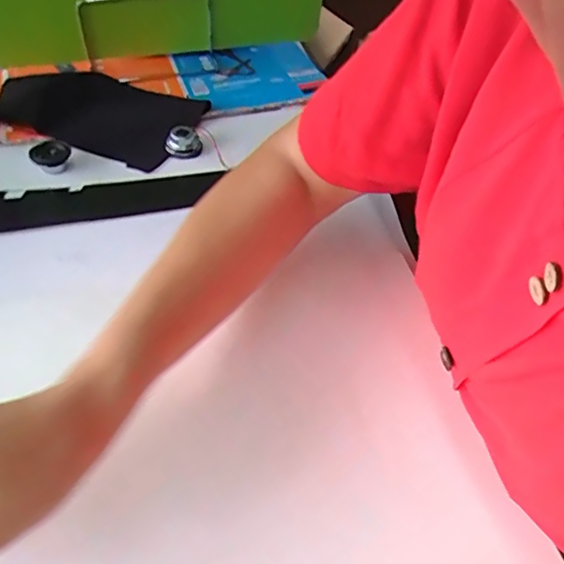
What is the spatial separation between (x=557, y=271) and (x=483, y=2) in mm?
135

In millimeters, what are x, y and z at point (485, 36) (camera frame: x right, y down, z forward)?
(99, -118, 264)

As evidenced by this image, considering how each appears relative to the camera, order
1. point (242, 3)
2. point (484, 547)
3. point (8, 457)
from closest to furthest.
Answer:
point (8, 457) → point (484, 547) → point (242, 3)

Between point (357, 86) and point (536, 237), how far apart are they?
0.149 metres

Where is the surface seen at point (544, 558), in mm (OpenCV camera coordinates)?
(139, 146, 288)

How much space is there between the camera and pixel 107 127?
0.595 metres

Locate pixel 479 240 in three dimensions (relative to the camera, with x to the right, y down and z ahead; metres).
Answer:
(0.097, -0.020, 0.269)

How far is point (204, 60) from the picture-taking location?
2.258 feet

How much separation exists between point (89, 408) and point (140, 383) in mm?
32

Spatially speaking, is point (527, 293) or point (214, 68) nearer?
point (527, 293)

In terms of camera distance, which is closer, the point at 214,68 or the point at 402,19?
the point at 402,19

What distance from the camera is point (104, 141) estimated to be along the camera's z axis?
0.583 m

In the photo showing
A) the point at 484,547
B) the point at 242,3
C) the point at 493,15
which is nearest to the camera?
the point at 493,15

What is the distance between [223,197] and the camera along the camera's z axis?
0.357 meters

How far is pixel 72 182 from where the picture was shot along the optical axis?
1.633ft

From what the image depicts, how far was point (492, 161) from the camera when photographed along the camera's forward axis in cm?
26.1

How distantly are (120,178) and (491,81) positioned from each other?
1.159ft

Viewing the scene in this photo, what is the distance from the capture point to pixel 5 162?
1.686 ft

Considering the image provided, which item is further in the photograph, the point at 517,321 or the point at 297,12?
the point at 297,12

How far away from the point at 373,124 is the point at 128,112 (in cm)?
38.6

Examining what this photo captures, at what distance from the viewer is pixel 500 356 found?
0.257 meters

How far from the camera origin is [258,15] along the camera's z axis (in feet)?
2.170

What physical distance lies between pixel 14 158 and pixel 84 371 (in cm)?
33.2
